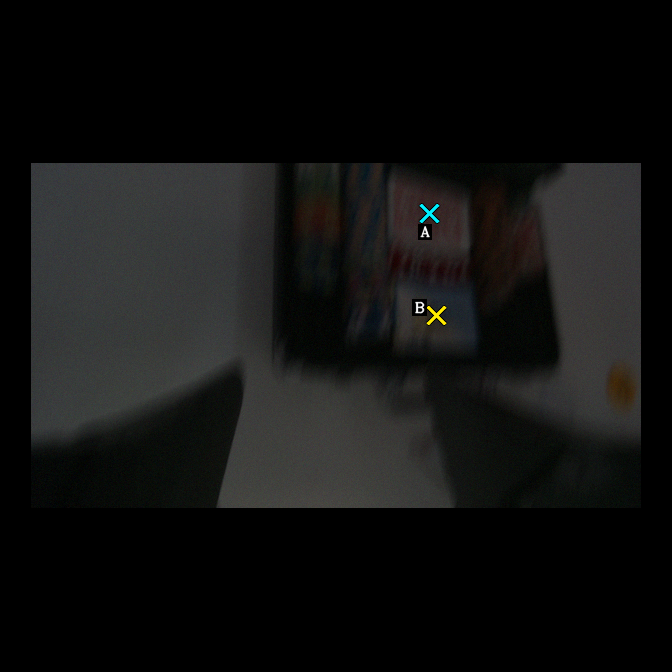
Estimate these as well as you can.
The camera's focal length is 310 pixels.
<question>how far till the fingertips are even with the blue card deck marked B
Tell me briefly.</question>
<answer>Looks like 11.5 centimeters.</answer>
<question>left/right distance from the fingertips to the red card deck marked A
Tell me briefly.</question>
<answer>Something like 9.3 centimeters right.</answer>
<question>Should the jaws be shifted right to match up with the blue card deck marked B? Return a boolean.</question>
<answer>true</answer>
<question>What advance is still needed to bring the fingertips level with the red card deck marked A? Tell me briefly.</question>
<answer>20.3 centimeters from the fingertips.</answer>
